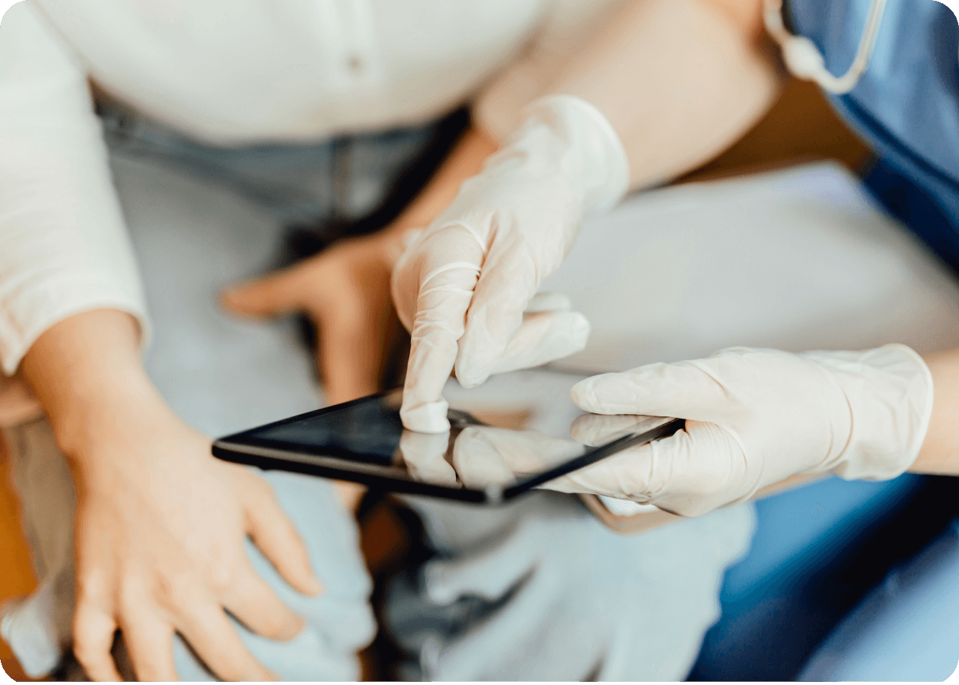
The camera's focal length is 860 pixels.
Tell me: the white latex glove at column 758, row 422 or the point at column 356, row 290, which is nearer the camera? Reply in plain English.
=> Between the white latex glove at column 758, row 422 and the point at column 356, row 290, the one that comes first in depth is the white latex glove at column 758, row 422.
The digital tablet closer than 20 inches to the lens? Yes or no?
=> Yes.
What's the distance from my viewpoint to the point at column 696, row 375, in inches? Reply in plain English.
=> The camera sees the point at column 696, row 375 at a depth of 16.5 inches.
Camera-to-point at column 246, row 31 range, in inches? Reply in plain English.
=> From the look of it, the point at column 246, row 31 is 21.2 inches from the camera.
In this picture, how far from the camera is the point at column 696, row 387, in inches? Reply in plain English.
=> The distance between the lens and the point at column 696, row 387 is 16.4 inches.
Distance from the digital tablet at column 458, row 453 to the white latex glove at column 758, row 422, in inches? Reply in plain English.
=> The distance separating the white latex glove at column 758, row 422 and the digital tablet at column 458, row 453 is roughly 5.9 inches.
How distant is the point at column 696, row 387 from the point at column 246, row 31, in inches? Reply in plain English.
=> A straight line from the point at column 246, row 31 to the point at column 696, row 387 would be 13.9 inches long.
